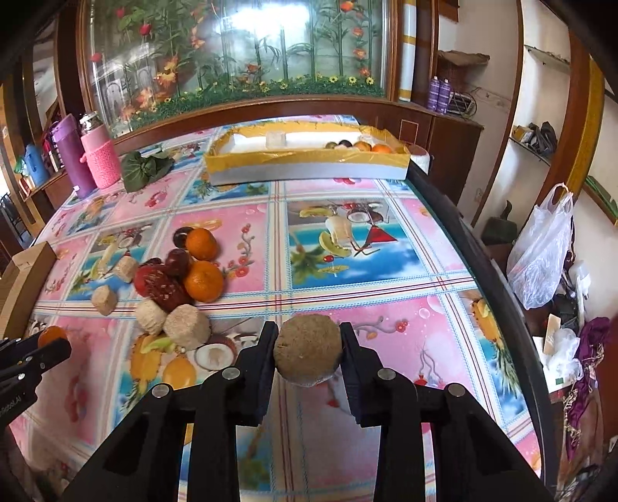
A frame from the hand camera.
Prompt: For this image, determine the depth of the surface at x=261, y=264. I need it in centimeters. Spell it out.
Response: twenty-one centimetres

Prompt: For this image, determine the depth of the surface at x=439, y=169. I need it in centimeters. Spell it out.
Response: one hundred twenty centimetres

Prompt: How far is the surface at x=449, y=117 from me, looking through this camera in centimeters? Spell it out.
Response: ninety-five centimetres

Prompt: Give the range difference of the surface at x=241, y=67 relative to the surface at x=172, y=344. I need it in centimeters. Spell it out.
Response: seventy-four centimetres

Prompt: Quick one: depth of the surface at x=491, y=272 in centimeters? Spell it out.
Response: nineteen centimetres

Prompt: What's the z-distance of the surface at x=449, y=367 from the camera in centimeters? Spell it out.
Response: fourteen centimetres

